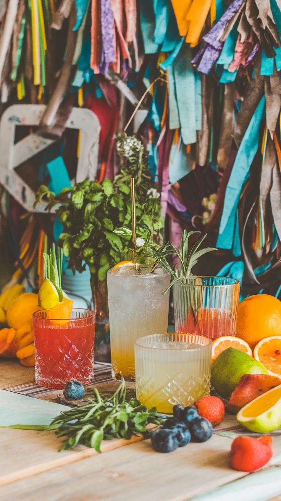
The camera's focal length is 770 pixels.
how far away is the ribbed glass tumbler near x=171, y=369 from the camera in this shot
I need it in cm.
87.6 cm
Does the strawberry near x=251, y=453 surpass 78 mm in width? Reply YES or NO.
NO
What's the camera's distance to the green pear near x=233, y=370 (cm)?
91.4 cm
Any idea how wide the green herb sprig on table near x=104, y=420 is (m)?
0.070 m
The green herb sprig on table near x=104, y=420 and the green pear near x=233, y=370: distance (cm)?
17.4 cm
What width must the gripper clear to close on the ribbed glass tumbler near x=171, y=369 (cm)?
9.4 cm
